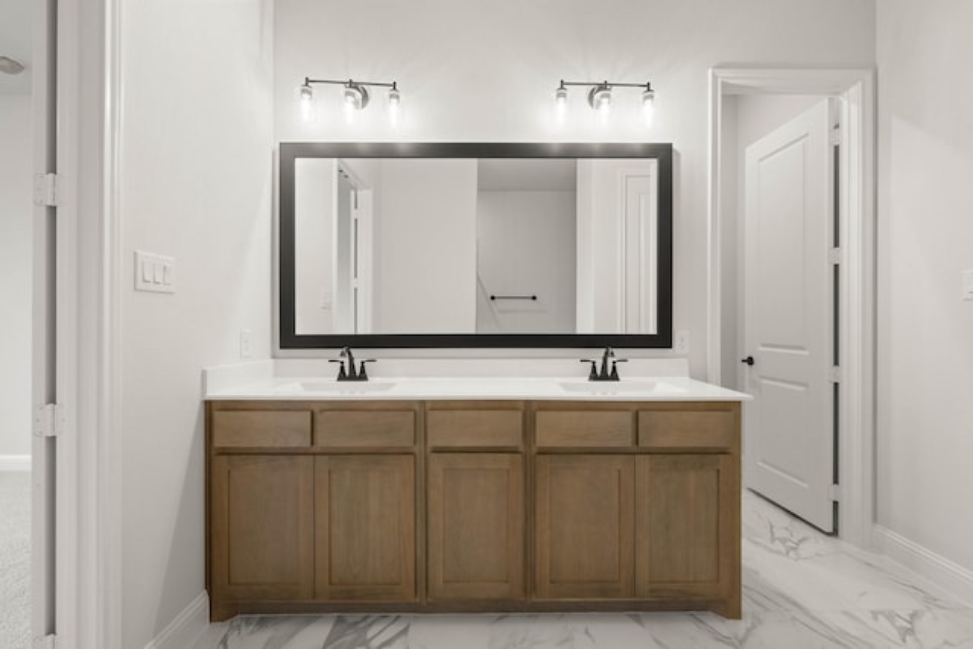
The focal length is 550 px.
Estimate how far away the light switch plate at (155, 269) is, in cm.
170.6
